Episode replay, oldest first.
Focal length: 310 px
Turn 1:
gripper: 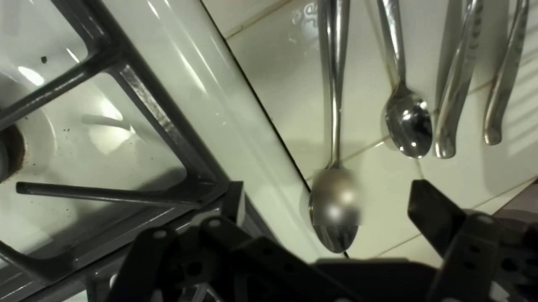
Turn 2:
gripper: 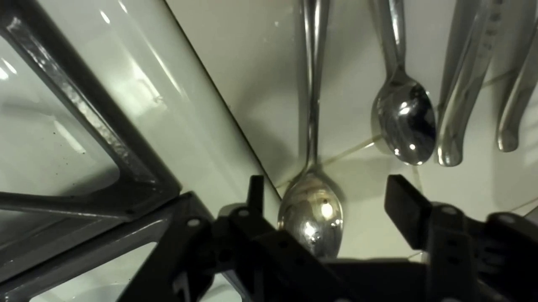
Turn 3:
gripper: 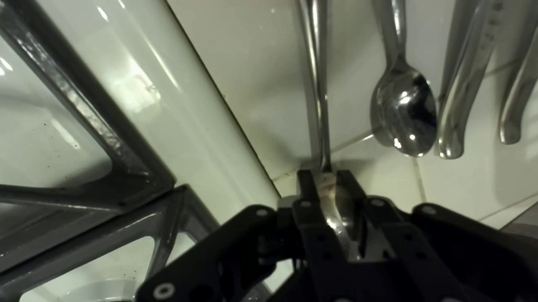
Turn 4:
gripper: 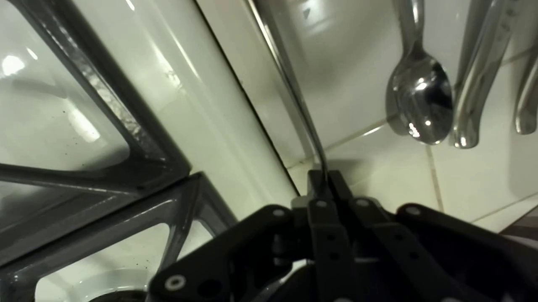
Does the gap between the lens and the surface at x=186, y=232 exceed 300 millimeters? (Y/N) N
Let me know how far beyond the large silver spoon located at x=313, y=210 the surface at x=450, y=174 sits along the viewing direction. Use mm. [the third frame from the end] 30 millimeters behind.
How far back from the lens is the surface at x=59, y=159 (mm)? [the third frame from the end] Maybe 184 millimeters.
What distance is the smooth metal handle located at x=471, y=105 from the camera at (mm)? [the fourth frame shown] Somewhere near 171 millimeters.
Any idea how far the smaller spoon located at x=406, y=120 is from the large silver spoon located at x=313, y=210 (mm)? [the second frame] 67 millimeters or so.
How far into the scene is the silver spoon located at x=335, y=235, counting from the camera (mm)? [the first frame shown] It's roughly 229 millimeters from the lens.
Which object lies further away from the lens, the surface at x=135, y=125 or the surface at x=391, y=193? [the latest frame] The surface at x=391, y=193 is more distant.
